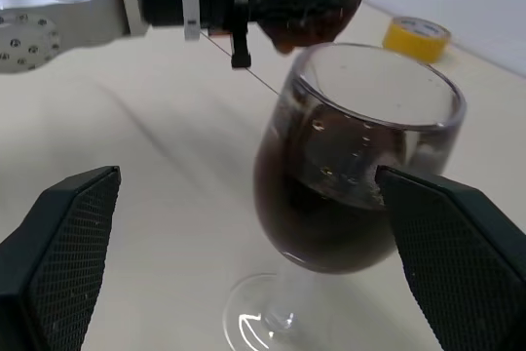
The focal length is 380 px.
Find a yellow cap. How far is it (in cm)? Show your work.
Pixel: (416, 38)
Endpoints: (389, 28), (445, 48)
Size in pixels = √((445 − 389)² + (48 − 28)²) = 59 px
Real size ≈ 8.7 cm
Distance = focal length × real size ÷ size in pixels = 380 × 8.7 ÷ 59 = 56.0 cm
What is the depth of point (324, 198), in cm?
14.2
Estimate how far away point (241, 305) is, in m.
0.25
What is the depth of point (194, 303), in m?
0.25
